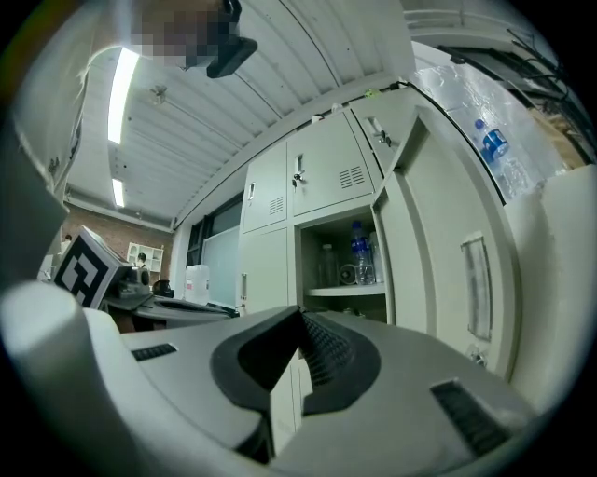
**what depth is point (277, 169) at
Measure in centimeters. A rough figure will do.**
57 centimeters

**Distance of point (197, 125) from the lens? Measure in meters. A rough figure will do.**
1.22 meters

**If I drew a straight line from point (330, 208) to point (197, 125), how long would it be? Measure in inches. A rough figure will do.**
80 inches

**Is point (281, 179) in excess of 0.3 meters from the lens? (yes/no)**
Yes

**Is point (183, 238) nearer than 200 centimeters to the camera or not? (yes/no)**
No

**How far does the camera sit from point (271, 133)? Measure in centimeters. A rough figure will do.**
141 centimeters

